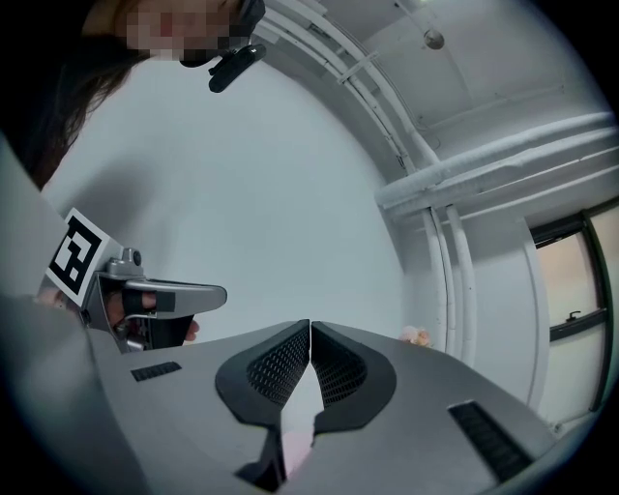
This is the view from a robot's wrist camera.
**What's the distance to the point at (258,203) from the camera position?**
Close to 42.9 cm.

**Depth estimate for the point at (274,140), please.**
The depth is 52.2 cm.

**From the camera's viewpoint, is the point at (302,228) closer in than the point at (181,301)? Return a boolean.**
false

**What is the direct line distance between the point at (369,223) and the point at (320,115)?**
I get 87.1 cm.

**Can you tell how far the point at (369,223) is from the camera?**
It's roughly 89.7 cm from the lens.

